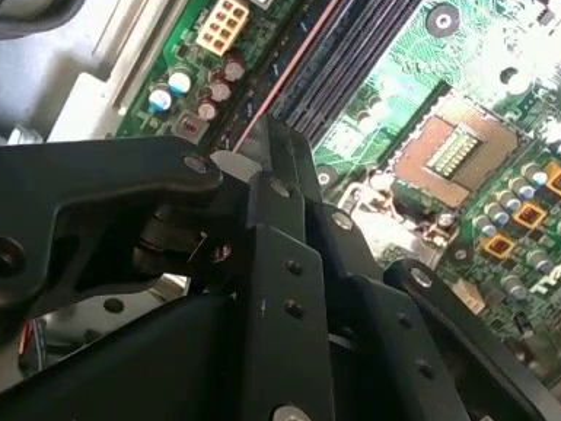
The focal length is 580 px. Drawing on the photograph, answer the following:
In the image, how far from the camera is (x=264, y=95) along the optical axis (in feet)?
0.59

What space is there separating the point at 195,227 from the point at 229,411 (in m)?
0.05

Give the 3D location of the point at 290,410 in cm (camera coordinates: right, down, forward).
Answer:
(0.1, 2.2, 6.7)

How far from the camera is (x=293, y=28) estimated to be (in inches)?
7.27

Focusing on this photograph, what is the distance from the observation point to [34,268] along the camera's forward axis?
6.9 cm

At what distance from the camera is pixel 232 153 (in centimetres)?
13.5

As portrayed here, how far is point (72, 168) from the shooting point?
0.09m

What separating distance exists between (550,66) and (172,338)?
0.632ft

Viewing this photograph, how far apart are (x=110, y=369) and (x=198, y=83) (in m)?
0.15

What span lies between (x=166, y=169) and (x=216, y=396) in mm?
46

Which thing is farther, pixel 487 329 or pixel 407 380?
pixel 487 329

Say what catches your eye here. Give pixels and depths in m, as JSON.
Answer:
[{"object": "ram", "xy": [299, 26], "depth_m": 0.180}]

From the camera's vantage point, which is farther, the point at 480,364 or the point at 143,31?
the point at 143,31

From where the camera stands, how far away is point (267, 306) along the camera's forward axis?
0.08 meters

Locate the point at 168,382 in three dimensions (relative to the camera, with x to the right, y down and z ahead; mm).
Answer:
(-14, 21, 71)

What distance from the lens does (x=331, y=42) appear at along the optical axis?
202 mm

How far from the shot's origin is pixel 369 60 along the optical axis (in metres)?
0.20

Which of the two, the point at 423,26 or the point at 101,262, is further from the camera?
the point at 423,26
